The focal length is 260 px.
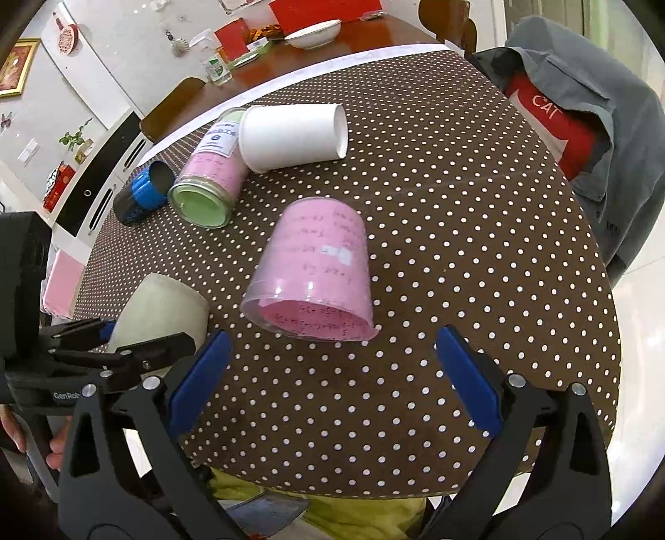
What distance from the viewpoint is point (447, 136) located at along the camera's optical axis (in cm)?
20.8

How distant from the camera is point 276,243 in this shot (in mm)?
139

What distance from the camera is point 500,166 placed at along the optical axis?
0.173 m

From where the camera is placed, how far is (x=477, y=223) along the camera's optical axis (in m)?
0.160

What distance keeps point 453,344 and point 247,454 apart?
153 millimetres

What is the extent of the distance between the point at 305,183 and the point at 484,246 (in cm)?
16.3

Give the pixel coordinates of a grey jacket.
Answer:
(582, 104)

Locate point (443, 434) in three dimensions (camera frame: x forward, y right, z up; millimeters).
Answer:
(107, 60, -99)

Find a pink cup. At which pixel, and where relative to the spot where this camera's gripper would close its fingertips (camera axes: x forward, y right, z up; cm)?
(320,270), offset (-1.4, -0.7, 3.0)

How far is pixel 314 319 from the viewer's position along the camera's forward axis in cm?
14.0

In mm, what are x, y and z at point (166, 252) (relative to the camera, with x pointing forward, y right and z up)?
(267, -207, 5)

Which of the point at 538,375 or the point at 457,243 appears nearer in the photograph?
the point at 538,375

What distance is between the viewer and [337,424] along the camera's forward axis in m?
0.128

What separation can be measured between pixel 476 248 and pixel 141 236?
42.4 centimetres

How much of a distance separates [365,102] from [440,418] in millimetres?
330

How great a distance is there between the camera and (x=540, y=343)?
109 mm

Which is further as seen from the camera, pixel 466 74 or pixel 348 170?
pixel 466 74

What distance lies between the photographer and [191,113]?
0.579m

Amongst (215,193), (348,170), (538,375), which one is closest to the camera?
(538,375)
